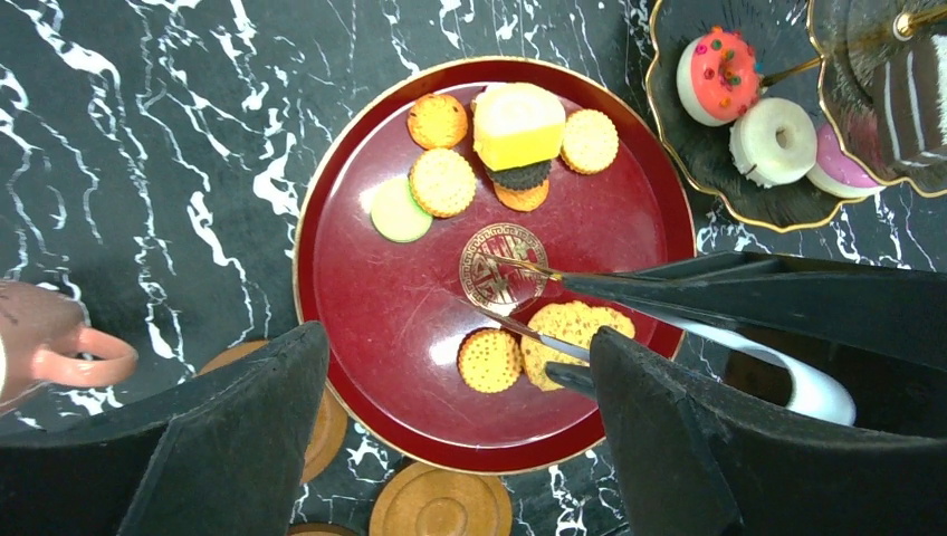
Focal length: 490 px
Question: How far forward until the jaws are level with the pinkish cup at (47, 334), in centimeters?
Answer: 5.5 cm

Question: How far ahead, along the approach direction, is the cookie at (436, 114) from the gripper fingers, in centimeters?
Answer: 22.5 cm

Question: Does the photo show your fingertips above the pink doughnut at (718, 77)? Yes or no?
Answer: no

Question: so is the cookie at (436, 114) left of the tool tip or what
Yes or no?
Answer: yes

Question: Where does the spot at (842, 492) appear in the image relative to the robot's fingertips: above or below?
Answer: below

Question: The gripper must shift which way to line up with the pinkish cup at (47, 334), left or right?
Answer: left

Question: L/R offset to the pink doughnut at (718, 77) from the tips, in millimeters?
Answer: 192 mm right

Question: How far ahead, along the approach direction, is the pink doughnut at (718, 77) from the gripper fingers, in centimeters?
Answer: 25.8 cm

